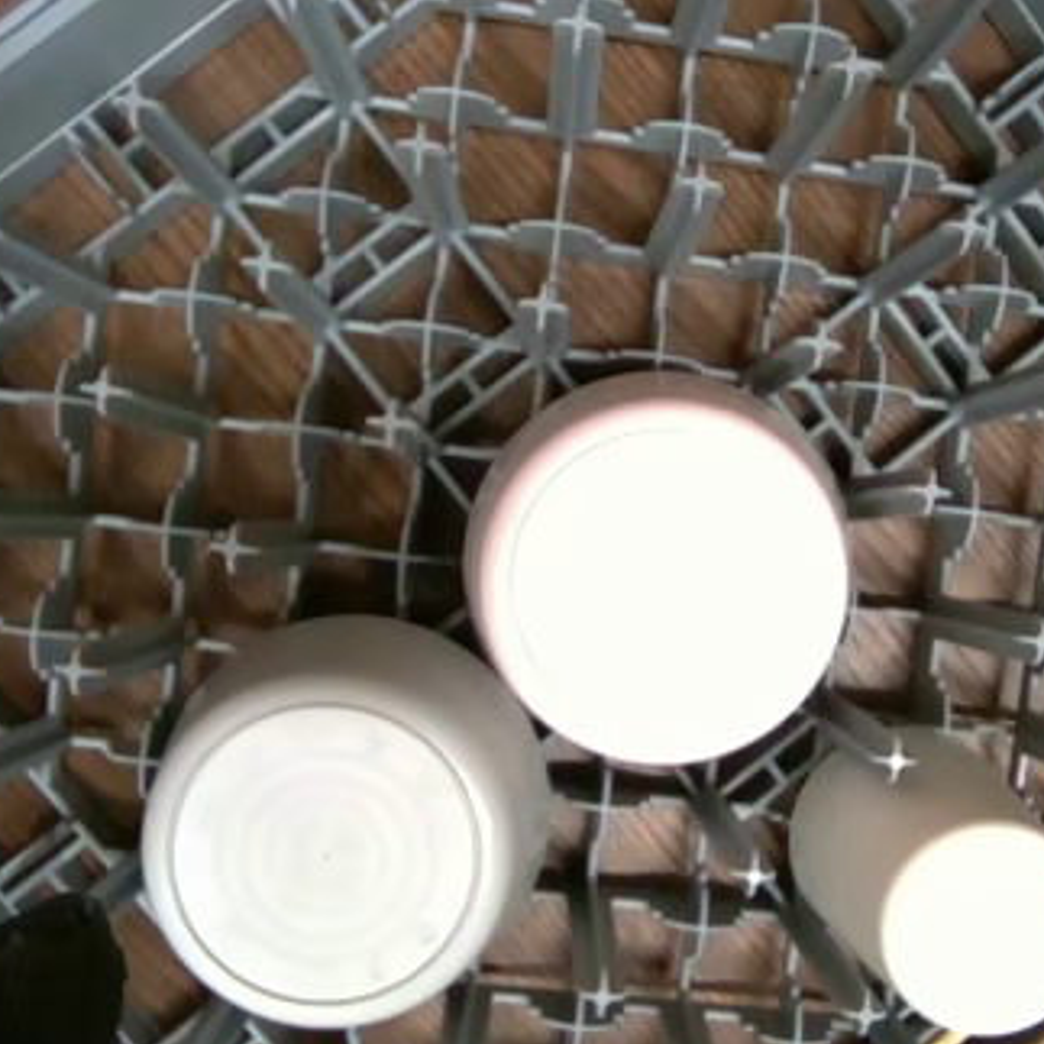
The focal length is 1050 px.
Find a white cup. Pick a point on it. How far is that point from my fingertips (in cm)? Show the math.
Where the fingertips would meet: at (616, 954), depth ~ 9.5 cm
White cup: at (347, 793), depth ~ 27.8 cm
Ahead = object depth - fingertip depth = 27.8 - 9.5 = 18.3 cm
Right of the fingertips ~ -7.3 cm
Down from the fingertips ~ 2.2 cm
Distance = sqrt(ahead**2 + right**2 + down**2) = sqrt(18.3**2 + (-7.3)**2 + 2.2**2) = 19.8 cm
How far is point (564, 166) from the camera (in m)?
0.355
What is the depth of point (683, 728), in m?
0.284
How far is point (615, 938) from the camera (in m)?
0.377
